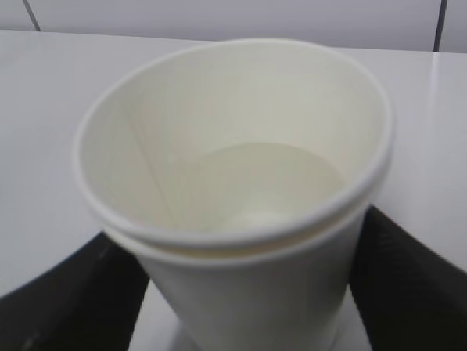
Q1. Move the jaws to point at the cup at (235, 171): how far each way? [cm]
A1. 0.4 to the left and 1.0 up

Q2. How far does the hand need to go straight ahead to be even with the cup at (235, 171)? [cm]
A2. 2.0

